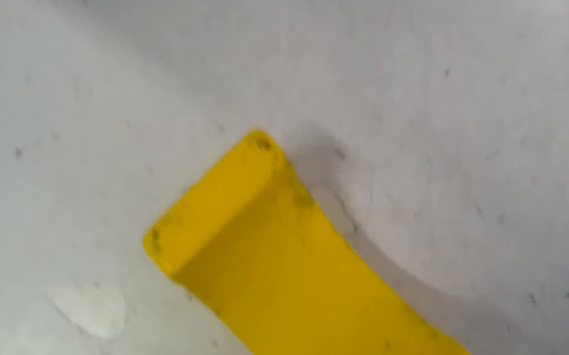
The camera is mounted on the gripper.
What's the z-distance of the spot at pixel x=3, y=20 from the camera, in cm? 11.8 centimetres
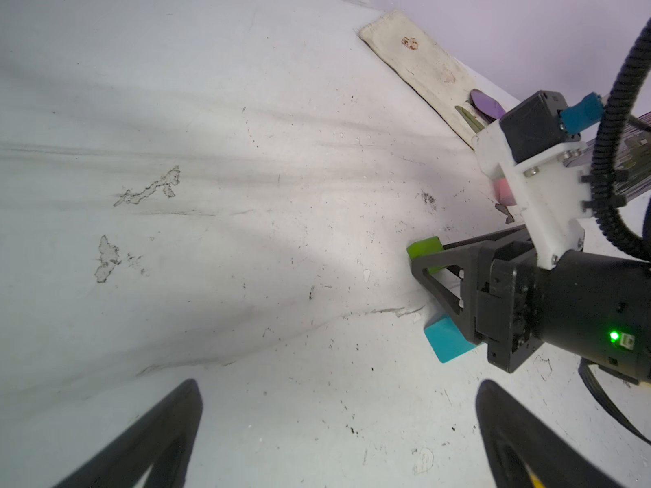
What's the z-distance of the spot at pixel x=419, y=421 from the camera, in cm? 20.1 centimetres
